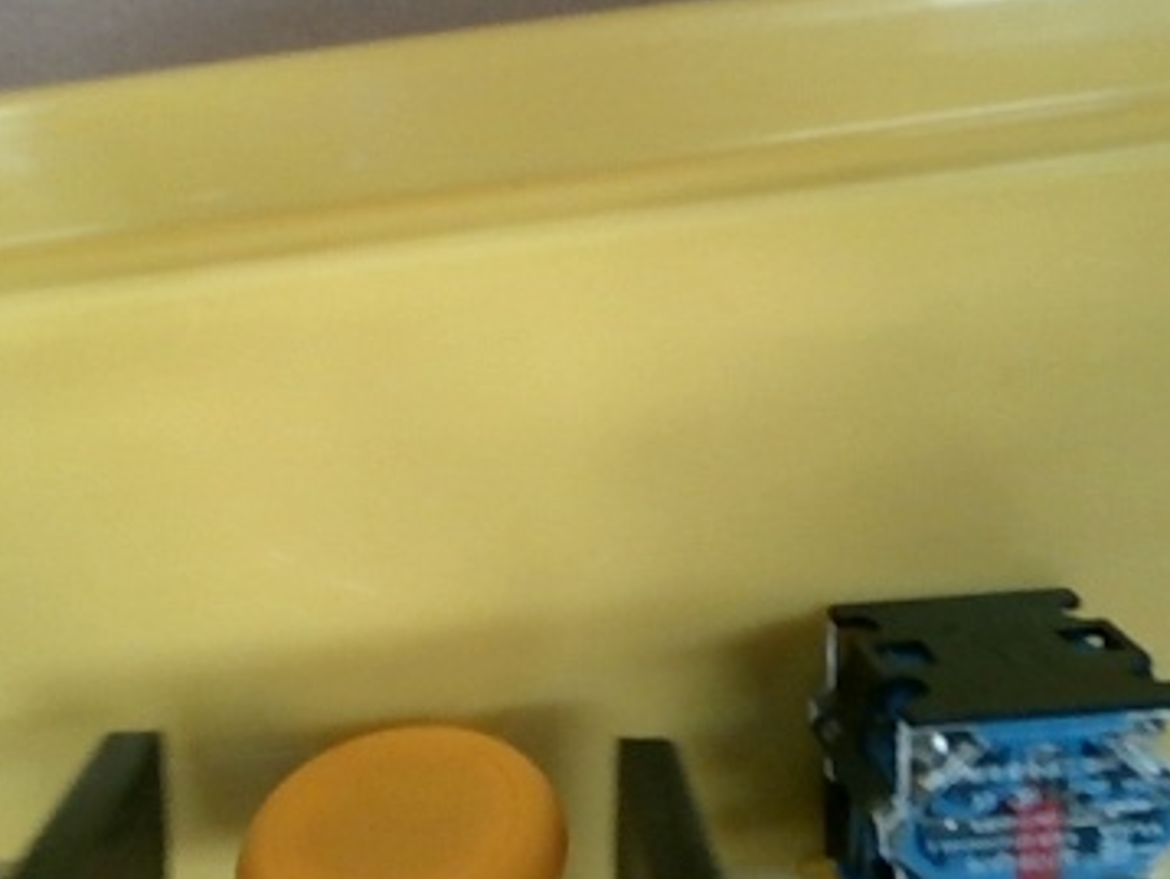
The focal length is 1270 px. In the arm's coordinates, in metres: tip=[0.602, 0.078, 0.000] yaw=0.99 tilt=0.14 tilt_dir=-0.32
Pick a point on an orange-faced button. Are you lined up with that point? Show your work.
Orange-faced button: pixel (403, 854)
Going straight down, the gripper lands at: (398, 805)
Offset right in the picture ≈ 0.001 m
Offset up in the picture ≈ 0.007 m (as if seen from straight overhead; perspective puts the point's pixel below the landing spot)
Picture right, in the arm's axes = (cos(yaw), sin(yaw)) = (cos(0.99), sin(0.99)) = (0.549, 0.836)
Picture up, in the arm's axes = (-sin(yaw), cos(yaw)) = (-0.836, 0.549)
Move = offset right × picture right + offset up × picture up = 0.001 × (0.549, 0.836) + 0.007 × (-0.836, 0.549) = (-0.005, 0.005) m
New position = tip + move = (0.602, 0.078) + (-0.005, 0.005) = (0.597, 0.083) m
Length of the move = √((-0.005)² + 0.005²) = 0.007 m
Lined up (within 0.02 m)? 0.007 < 0.02, so yes
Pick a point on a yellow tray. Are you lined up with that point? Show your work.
Yellow tray: pixel (491, 374)
Going straight down, the gripper lands at: (398, 805)
Offset right in the picture ≈ 0.013 m
Offset up in the picture ≈ 0.057 m
Picture right, in the arm's axes = (cos(yaw), sin(yaw)) = (cos(0.99), sin(0.99)) = (0.549, 0.836)
Picture up, in the arm's axes = (-sin(yaw), cos(yaw)) = (-0.836, 0.549)
Move = offset right × picture right + offset up × picture up = 0.013 × (0.549, 0.836) + 0.057 × (-0.836, 0.549) = (-0.041, 0.042) m
New position = tip + move = (0.602, 0.078) + (-0.041, 0.042) = (0.561, 0.120) m
Length of the move = √((-0.041)² + 0.042²) = 0.059 m
Lined up (within 0.02 m)? 0.059 ≥ 0.02, so no
